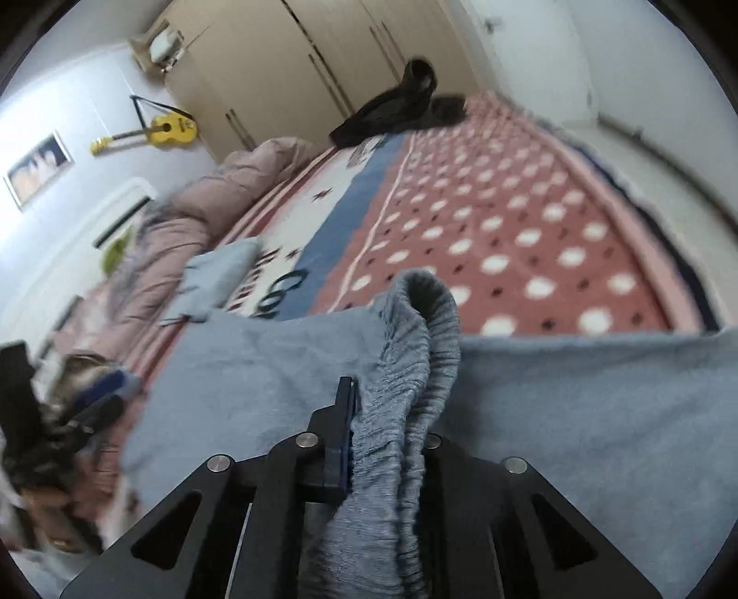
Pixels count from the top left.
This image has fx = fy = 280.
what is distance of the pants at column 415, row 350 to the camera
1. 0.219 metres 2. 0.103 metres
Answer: 2.
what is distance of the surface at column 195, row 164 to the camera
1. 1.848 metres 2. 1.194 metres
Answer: 1.
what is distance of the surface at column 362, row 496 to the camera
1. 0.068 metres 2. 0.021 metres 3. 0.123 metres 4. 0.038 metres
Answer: 1.
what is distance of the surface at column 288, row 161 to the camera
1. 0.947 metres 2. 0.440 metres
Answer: 1.
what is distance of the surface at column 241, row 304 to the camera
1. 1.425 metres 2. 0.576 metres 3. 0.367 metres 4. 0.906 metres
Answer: 3.
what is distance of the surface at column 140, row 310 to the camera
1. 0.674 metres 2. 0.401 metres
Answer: 1.
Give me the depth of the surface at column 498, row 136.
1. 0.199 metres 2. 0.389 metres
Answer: 2.
